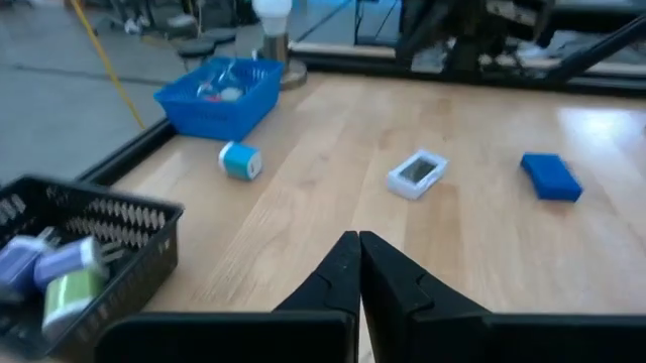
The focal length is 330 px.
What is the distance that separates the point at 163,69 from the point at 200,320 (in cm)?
333.5

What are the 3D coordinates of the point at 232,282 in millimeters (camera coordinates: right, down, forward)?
(-68, 72, 241)

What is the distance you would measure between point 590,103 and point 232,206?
0.518 meters

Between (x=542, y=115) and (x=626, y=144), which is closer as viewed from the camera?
(x=626, y=144)

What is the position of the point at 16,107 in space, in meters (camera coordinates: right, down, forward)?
(-2.198, -0.559, 2.308)

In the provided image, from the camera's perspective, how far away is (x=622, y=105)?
0.462m

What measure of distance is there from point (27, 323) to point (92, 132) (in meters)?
2.222

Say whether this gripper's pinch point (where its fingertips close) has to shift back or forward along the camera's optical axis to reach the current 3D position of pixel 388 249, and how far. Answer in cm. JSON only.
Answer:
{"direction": "back", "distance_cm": 2.0}

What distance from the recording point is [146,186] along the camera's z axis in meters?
0.334

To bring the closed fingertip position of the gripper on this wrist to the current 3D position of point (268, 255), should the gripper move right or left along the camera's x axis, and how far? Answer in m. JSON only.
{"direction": "left", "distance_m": 0.055}

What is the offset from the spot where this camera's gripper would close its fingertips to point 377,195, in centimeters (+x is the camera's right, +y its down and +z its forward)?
(4.0, -1.0, 20.9)

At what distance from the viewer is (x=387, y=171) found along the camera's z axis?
34.7 centimetres

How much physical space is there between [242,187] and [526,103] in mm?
419

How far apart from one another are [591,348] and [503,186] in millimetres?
326

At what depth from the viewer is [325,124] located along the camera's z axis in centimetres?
43.4

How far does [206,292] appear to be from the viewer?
23.4cm

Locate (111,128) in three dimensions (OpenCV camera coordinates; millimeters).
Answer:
(-1353, -362, 2053)

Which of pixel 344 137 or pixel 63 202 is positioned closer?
pixel 63 202

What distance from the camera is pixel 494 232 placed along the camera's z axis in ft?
0.909

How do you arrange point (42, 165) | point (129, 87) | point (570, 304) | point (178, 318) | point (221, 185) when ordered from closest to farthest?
point (178, 318), point (570, 304), point (221, 185), point (42, 165), point (129, 87)

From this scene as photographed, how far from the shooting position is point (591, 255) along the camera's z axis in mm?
255

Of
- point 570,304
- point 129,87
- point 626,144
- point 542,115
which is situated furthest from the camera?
point 129,87

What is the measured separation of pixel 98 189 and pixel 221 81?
0.256 metres

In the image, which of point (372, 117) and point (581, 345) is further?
point (372, 117)

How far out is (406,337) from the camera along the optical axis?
6.0 cm

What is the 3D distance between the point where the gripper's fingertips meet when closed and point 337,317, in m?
0.075

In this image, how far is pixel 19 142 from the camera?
6.319 ft
